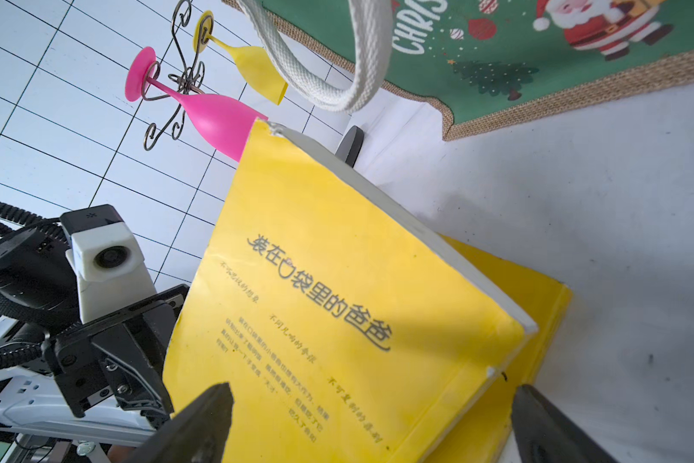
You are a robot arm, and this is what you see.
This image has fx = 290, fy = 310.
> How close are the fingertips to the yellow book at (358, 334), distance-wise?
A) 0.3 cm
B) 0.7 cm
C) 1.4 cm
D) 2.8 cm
D) 2.8 cm
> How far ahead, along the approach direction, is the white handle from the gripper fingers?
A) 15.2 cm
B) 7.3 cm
B) 7.3 cm
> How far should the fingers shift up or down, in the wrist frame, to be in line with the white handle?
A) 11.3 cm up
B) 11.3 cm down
A) 11.3 cm up
